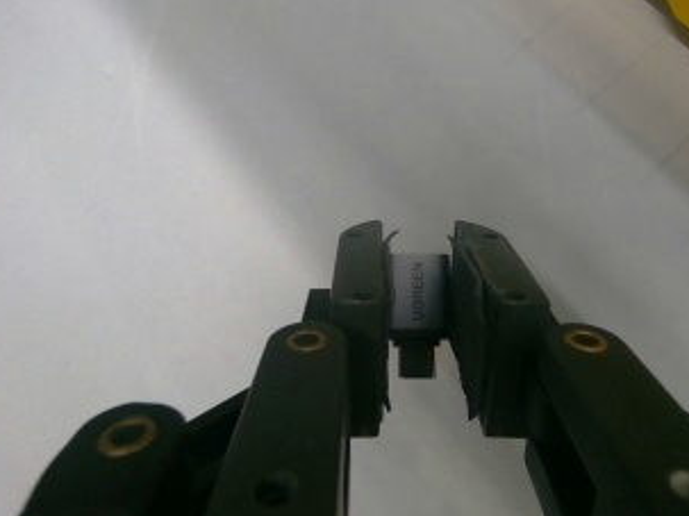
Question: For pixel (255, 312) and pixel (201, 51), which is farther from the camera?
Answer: pixel (201, 51)

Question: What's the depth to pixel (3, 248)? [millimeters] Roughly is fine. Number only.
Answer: 169

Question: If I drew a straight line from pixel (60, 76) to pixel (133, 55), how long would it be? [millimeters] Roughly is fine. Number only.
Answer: 27

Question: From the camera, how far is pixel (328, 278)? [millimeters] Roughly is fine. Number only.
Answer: 153

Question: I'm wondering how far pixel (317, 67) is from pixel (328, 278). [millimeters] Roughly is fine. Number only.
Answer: 77

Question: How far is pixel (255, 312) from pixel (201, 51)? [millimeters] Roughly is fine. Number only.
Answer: 99

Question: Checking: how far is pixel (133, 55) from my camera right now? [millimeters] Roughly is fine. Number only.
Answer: 184

